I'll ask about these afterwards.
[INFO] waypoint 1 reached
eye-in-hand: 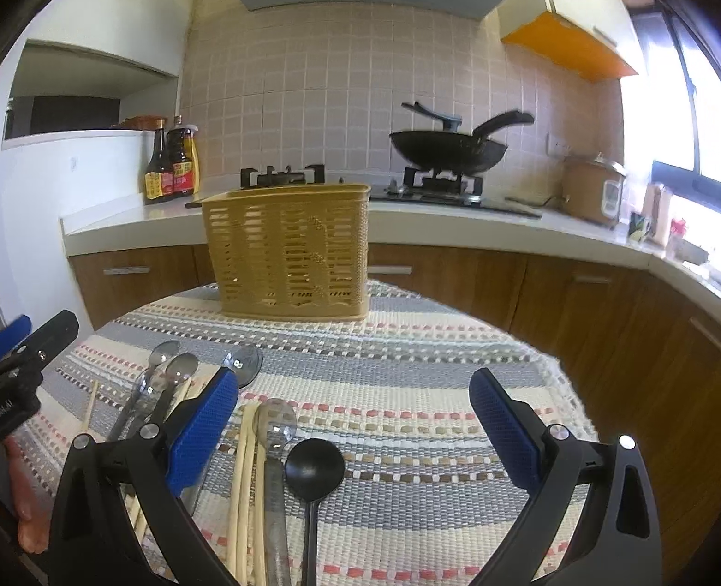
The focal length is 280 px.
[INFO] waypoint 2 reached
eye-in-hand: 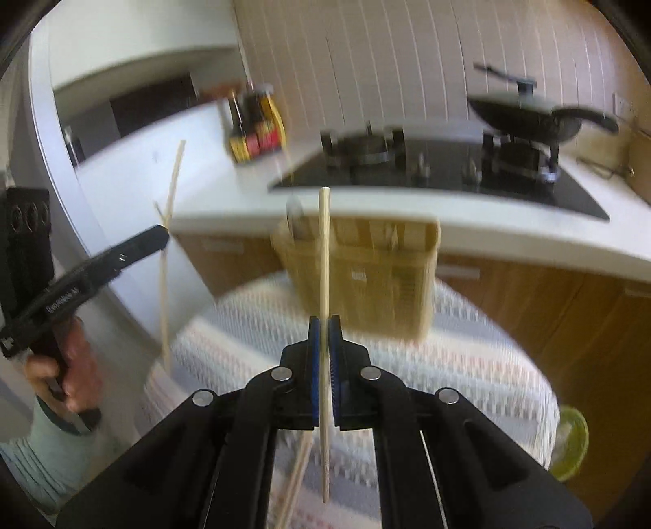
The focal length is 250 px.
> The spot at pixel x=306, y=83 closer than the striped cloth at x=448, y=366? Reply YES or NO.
NO
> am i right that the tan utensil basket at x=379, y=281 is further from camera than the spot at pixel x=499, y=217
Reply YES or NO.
NO
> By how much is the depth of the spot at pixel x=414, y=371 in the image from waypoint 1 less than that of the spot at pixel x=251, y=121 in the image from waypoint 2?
19.9 inches
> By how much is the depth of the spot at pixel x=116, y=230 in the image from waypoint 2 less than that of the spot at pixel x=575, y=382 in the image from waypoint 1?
5.1 inches
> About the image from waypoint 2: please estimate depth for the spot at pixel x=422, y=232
10.3 inches
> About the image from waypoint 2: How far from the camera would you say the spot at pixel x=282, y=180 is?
21.6 inches
